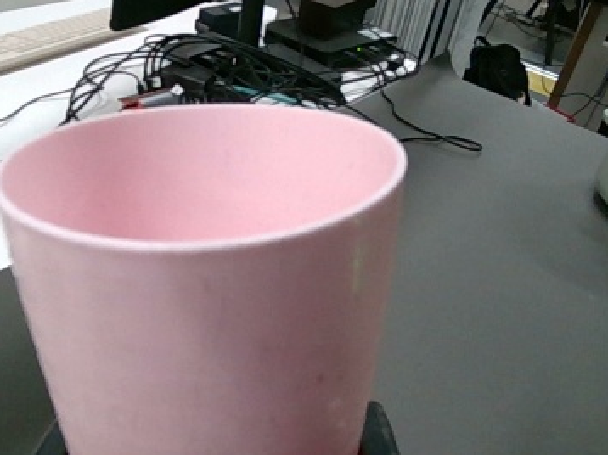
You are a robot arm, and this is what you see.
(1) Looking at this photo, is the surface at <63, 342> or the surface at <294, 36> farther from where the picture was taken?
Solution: surface at <294, 36>
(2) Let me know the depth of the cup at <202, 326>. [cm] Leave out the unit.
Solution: 9.4
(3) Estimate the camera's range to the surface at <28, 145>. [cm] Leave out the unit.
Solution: 11.7
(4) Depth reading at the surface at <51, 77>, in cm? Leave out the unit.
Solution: 109.8
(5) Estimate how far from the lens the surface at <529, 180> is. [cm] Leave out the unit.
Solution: 108.4
